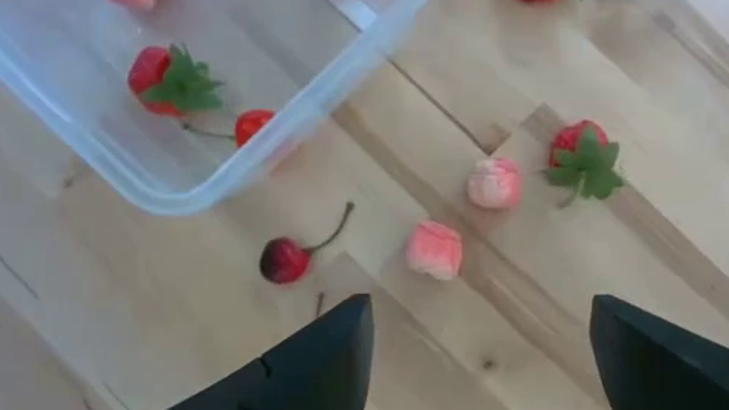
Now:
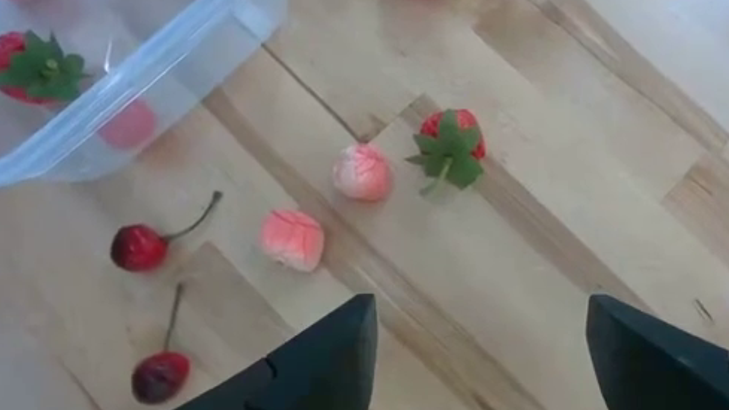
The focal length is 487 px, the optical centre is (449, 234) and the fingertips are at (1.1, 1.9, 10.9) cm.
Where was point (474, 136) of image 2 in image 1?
[613, 151]
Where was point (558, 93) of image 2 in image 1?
[671, 102]
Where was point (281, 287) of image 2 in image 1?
[417, 294]
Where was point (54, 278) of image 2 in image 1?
[200, 290]
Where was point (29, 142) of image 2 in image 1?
[215, 176]
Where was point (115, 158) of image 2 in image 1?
[258, 177]
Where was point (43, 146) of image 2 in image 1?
[229, 180]
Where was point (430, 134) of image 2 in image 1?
[567, 149]
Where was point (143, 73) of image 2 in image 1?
[309, 117]
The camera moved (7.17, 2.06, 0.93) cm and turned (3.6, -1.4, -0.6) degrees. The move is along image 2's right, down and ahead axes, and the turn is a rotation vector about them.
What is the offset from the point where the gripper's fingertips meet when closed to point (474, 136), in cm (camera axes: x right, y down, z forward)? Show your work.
In image 1: (613, 151)
Lens distortion: small
With the camera's turn undone = (613, 151) rotated by (-3.6, 1.4, 0.6) degrees = (626, 183)
Shift in x = 626 - 474 = 152 px
Pixels from centre = 626 - 449 = 177 px
Depth = (focal length * move right - pixels from centre * move ahead) / shift = (487 * 7.17 - 177 * 0.93) / 152 = (3491.79 - 164.61) / 152 = 3327.18 / 152 = 21.9 cm
Right of the camera = (x - centre x) * depth / focal length = (474 - 449) * 21.9 / 487 = 1.1 cm
Down from the camera = (y - centre y) * depth / focal length = (136 - 234) * 21.9 / 487 = -4.4 cm
From the fingertips = (right, down, depth) - fingertips = (1.1, -4.4, 21.9) - (1.1, 1.9, 10.9) = (0.0, -6.3, 11.0) cm
If I closed now, would that point be between the fingertips? no
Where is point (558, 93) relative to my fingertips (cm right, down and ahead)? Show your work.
In image 1: (671, 102)
Lens distortion: small
With the camera's turn undone = (671, 102) rotated by (-3.6, 1.4, 0.6) degrees = (683, 135)
Shift in x = 683 - 558 = 125 px
Pixels from centre = 683 - 449 = 234 px
Depth = (focal length * move right - pixels from centre * move ahead) / shift = (487 * 7.17 - 234 * 0.93) / 125 = (3491.79 - 217.62) / 125 = 3274.17 / 125 = 26.2 cm
Right of the camera = (x - centre x) * depth / focal length = (558 - 449) * 26.2 / 487 = 5.9 cm
Down from the camera = (y - centre y) * depth / focal length = (93 - 234) * 26.2 / 487 = -7.6 cm
From the fingertips = (right, down, depth) - fingertips = (5.9, -7.6, 26.2) - (1.1, 1.9, 10.9) = (4.8, -9.5, 15.3) cm
If I closed now, would that point be between the fingertips? no
